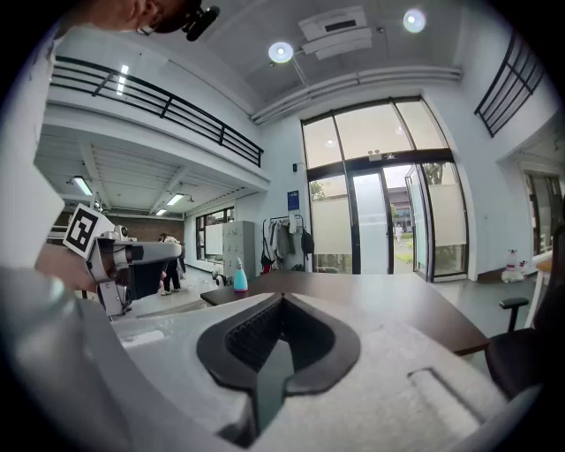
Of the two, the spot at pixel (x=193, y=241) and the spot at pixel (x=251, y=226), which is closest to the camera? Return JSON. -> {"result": "spot at pixel (x=251, y=226)"}
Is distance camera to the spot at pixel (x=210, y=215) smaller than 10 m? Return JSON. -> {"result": true}
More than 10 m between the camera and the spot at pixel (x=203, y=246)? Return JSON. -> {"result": false}
